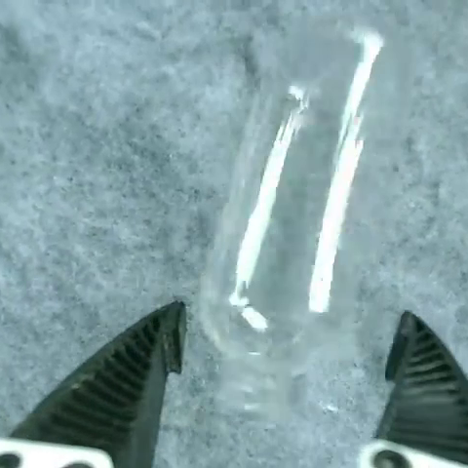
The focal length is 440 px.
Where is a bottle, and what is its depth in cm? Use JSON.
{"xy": [277, 287], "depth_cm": 15.0}
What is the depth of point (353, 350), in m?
0.15
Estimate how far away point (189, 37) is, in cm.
15.4
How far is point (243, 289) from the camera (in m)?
0.15
